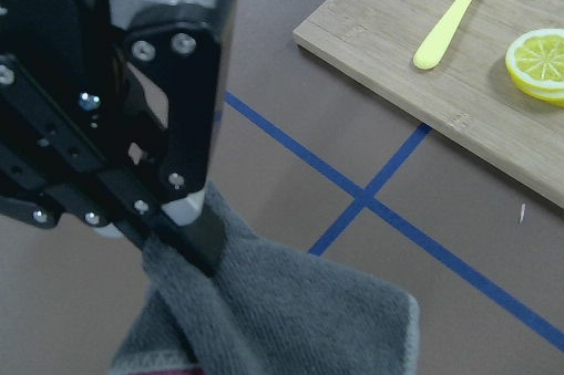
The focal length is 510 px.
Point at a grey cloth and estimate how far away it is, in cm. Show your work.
Location: (287, 322)
Opposite edges: (152, 289), (404, 292)
Size in the image = √((404 − 152)² + (292 − 289)²) = 252 px
Real size ≈ 8.9 cm
Distance = focal length × real size ÷ size in the image = 510 × 8.9 ÷ 252 = 18.0 cm
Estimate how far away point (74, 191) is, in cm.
16.4
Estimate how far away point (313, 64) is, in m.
0.497
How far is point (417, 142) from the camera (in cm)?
42.0
